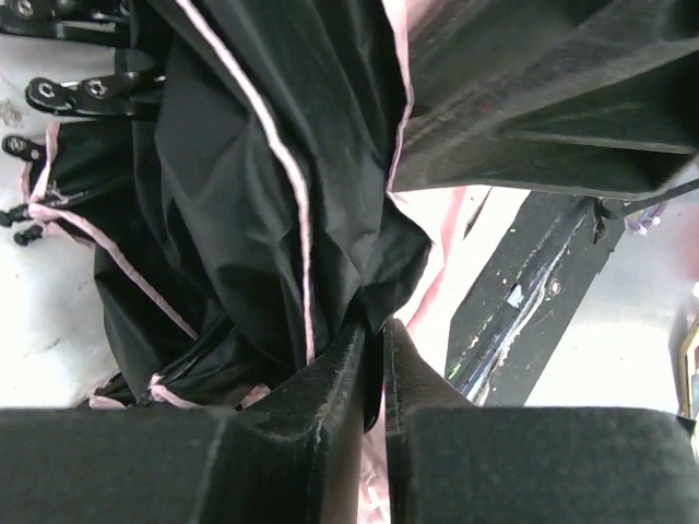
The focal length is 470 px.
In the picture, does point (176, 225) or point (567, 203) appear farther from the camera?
point (567, 203)

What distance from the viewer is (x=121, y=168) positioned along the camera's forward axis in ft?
0.44

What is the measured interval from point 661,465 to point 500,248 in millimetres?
256

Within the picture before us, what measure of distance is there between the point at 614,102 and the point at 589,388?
13.79 inches

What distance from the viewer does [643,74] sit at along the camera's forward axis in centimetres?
9.9

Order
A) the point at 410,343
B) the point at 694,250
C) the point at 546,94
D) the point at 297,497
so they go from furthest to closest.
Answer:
the point at 694,250
the point at 410,343
the point at 546,94
the point at 297,497

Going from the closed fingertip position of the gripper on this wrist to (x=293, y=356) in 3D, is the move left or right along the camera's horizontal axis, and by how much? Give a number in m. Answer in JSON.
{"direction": "left", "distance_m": 0.022}

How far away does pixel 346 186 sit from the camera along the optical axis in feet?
0.35

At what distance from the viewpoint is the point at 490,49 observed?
10.0 cm

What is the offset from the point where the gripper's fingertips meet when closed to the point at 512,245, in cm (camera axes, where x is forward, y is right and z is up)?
(13.4, 9.2, 3.1)

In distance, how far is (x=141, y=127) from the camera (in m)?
0.13

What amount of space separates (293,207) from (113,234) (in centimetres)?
5.9

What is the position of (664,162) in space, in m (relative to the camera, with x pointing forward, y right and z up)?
(0.119, 0.085, 0.027)

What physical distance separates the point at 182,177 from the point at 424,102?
0.186ft

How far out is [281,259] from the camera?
105 millimetres

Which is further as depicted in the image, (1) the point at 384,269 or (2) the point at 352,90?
(1) the point at 384,269

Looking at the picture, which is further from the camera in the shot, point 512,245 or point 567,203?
point 567,203

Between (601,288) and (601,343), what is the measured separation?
0.171ft

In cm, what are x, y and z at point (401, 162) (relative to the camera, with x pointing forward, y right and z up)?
(11.8, 1.3, 2.5)

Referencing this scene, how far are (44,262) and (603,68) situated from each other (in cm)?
13.9

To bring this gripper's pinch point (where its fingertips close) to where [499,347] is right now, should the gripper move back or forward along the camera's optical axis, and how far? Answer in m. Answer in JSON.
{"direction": "forward", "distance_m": 0.132}

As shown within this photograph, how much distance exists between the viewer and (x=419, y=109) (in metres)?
0.11

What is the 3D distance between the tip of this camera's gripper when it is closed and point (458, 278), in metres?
0.11

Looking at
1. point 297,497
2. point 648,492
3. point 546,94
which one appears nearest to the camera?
point 648,492

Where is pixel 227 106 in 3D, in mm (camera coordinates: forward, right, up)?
(98, -24, 31)

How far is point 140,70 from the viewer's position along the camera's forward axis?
12.7 centimetres

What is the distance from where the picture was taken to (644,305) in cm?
46.9
